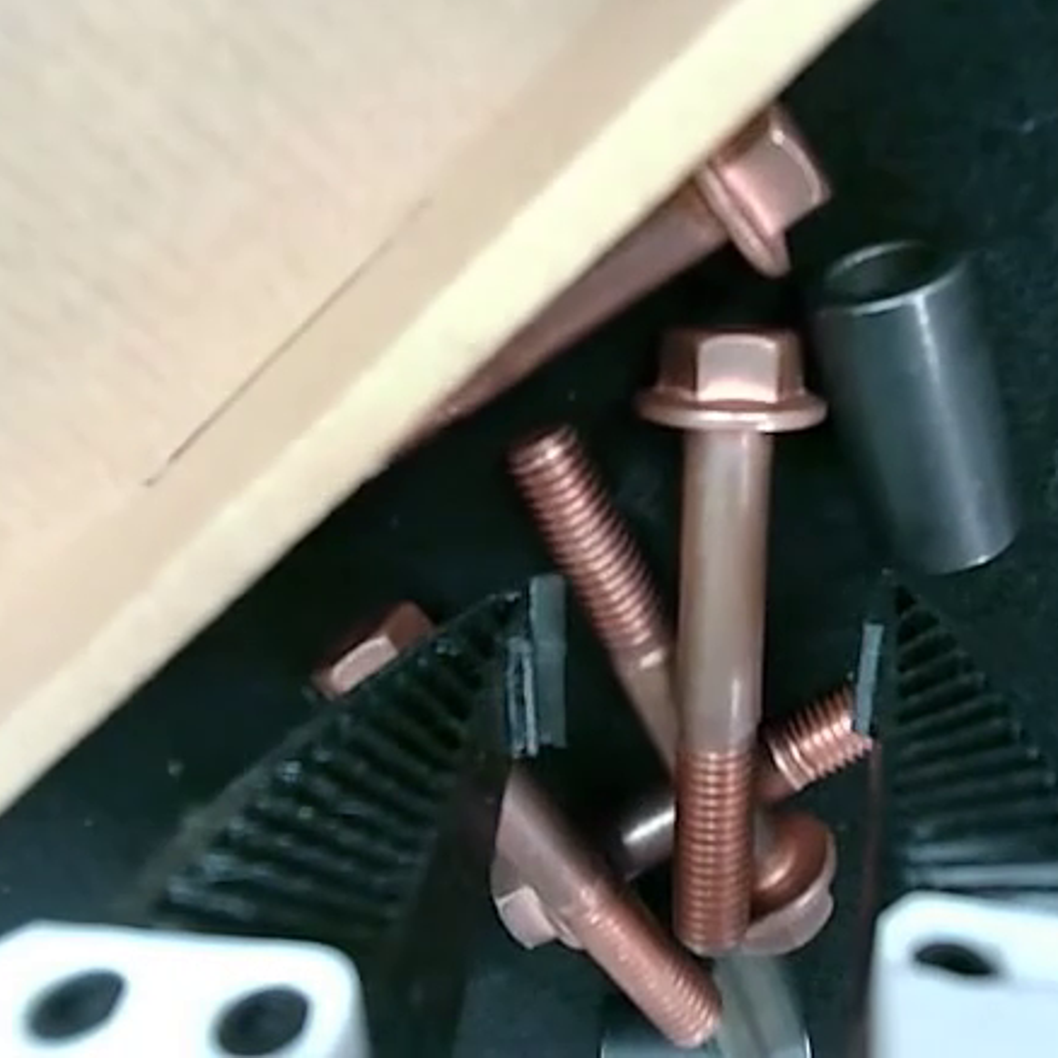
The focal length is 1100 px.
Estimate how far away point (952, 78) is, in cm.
11.8
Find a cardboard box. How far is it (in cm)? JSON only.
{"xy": [262, 216], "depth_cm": 11.6}
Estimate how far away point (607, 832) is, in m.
0.152
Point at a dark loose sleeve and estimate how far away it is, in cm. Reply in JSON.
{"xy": [923, 407], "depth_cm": 11.9}
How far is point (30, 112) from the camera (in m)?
0.112
